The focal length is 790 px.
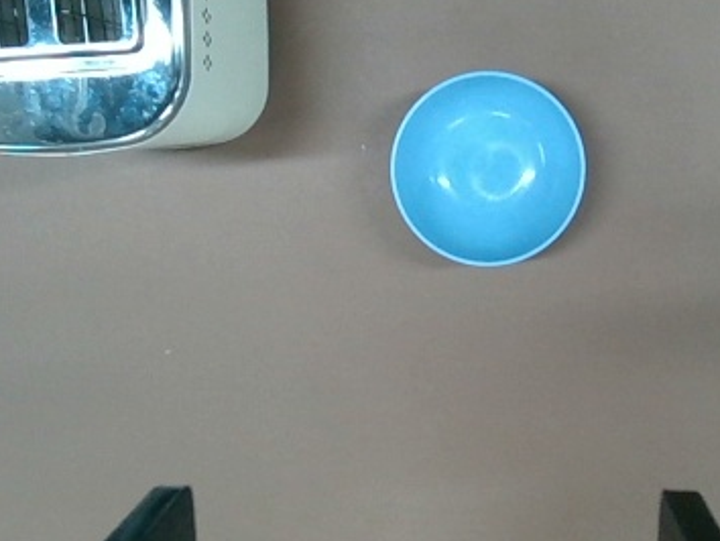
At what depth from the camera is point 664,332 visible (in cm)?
58.7

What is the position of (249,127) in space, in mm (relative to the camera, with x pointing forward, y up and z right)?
(580, 103, -78)

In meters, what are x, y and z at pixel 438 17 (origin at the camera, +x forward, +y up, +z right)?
(0.580, 0.189, 0.059)

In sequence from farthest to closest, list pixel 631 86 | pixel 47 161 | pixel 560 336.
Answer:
1. pixel 47 161
2. pixel 560 336
3. pixel 631 86

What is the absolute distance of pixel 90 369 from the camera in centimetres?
67.0

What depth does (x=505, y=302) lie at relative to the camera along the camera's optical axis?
606 mm

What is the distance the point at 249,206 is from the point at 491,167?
19.0cm

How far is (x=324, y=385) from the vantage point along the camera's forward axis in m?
0.640

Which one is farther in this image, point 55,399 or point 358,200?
point 55,399

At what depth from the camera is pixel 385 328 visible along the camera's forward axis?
0.625 m

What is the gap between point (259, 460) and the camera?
2.161 feet

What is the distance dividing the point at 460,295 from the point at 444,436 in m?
0.114

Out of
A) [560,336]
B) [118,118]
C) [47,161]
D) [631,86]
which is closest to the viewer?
[118,118]

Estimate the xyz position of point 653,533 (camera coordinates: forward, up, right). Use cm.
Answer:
(61.3, -21.2, 23.6)

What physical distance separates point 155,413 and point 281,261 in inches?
6.43

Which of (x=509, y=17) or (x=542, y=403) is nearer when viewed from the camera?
(x=509, y=17)

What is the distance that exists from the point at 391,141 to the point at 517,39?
0.122 m

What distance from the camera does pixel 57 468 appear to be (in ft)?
2.260

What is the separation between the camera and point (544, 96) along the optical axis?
0.537 m

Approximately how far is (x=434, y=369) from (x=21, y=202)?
348mm

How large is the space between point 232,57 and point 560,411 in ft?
1.170

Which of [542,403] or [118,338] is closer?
[542,403]

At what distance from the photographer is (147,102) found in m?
0.446
